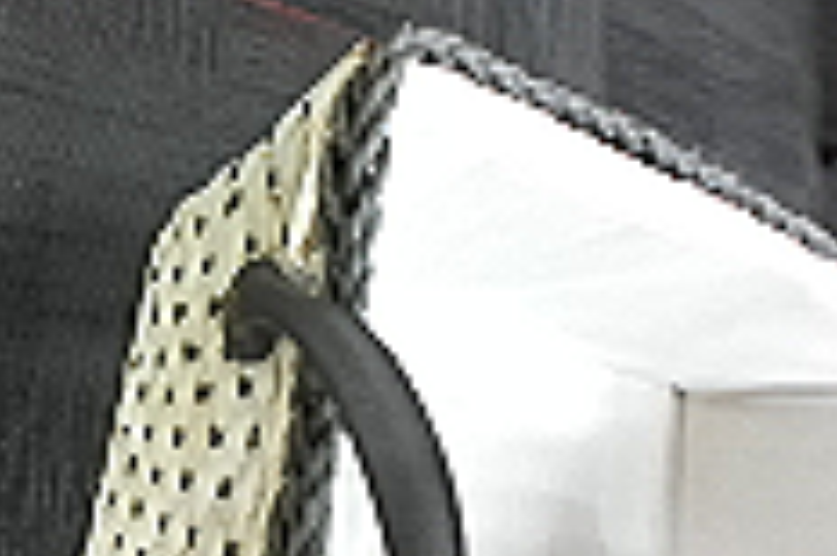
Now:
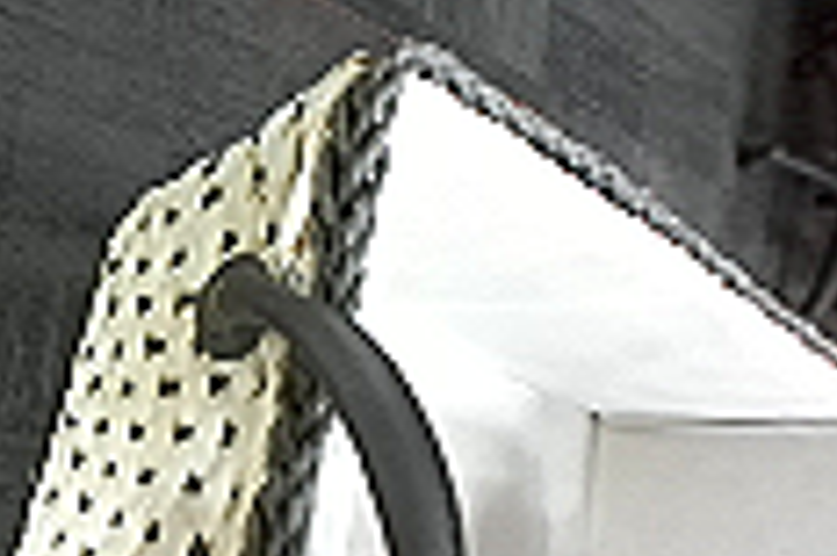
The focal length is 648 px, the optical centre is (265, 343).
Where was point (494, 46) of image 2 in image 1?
[549, 65]
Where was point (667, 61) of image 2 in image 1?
[730, 62]
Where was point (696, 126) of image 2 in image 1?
[771, 128]
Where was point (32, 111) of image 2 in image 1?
[63, 197]
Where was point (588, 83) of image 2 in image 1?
[654, 96]
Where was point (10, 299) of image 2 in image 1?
[53, 411]
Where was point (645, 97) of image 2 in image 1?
[714, 104]
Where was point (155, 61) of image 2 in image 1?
[192, 126]
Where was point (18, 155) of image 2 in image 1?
[51, 246]
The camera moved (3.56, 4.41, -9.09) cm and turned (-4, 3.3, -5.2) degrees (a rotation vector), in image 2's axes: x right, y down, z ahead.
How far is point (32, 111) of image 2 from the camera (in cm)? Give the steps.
Same point in image 1: (63, 197)
Lens distortion: small
Corrected for the turn = (63, 197) rotated by (4, -3.3, 5.2) degrees = (34, 125)
Disparity in y = 125 − 111 = 14 px
Pixels from centre = 125 − 343 = -218 px
Depth = (focal length × move down − pixels from centre × move ahead) ÷ disparity = (648 × 4.41 − (-218) × (-9.09)) ÷ 14 = (2857.68 − 1981.62) ÷ 14 = 876.06 ÷ 14 = 62.6 cm
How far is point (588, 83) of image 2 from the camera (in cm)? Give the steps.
Same point in image 1: (654, 96)
Lens distortion: small
Corrected for the turn = (654, 96) rotated by (4, -3.3, 5.2) degrees = (637, 87)
Disparity in x = 637 − 588 = 49 px
Pixels from centre = 637 − 265 = 372 px
Depth = (focal length × move right − pixels from centre × move ahead) ÷ disparity = (648 × 3.56 − 372 × (-9.09)) ÷ 49 = (2306.88 − (-3381.48)) ÷ 49 = 5688.36 ÷ 49 = 116.1 cm
